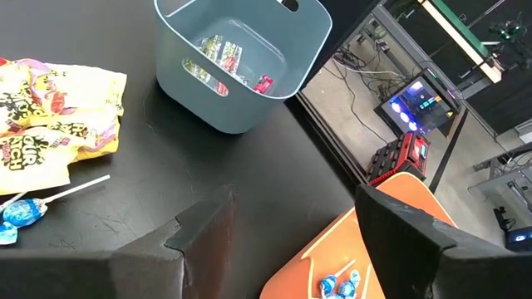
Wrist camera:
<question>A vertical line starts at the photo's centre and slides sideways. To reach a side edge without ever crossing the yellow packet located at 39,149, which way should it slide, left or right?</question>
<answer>right</answer>
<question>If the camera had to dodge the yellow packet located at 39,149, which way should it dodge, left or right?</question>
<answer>right</answer>
